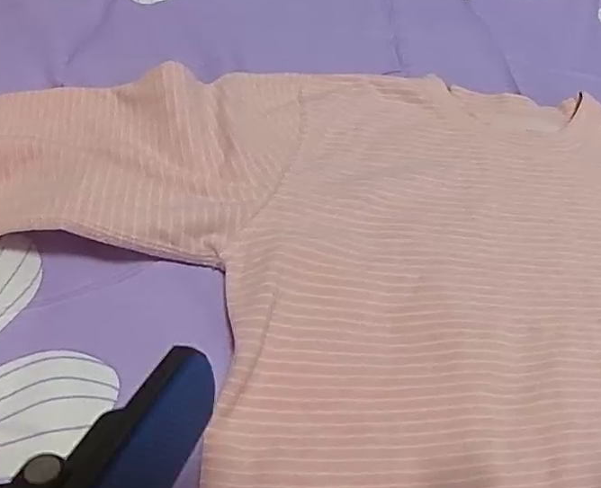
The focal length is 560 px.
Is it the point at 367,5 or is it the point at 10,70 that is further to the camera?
the point at 367,5

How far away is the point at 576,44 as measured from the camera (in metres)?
0.46

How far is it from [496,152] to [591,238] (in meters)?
0.08

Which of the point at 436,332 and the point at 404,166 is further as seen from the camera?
the point at 404,166

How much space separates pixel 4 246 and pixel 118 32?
0.640ft

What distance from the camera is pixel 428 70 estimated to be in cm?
39.3

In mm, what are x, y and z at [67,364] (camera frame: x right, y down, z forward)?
(-100, 50, 214)

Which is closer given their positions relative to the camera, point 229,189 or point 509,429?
point 509,429

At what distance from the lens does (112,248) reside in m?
0.26

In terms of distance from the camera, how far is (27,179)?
0.830ft

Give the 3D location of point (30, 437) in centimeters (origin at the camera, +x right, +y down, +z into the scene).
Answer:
(-11.1, 7.6, 19.1)

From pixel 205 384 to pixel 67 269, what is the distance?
156 mm

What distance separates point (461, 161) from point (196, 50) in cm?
19.8

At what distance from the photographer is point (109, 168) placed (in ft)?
0.87

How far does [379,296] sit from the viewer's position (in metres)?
0.26

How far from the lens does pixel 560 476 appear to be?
20.1 cm

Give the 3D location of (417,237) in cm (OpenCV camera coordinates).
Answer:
(6.1, -0.3, 28.1)

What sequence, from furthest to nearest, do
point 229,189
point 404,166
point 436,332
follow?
point 404,166 → point 229,189 → point 436,332

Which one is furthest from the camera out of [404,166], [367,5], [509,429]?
[367,5]

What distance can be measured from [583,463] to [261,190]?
0.665ft

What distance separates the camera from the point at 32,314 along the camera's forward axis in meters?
0.23

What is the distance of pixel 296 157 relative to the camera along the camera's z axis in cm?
30.5

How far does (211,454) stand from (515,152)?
26.6 cm
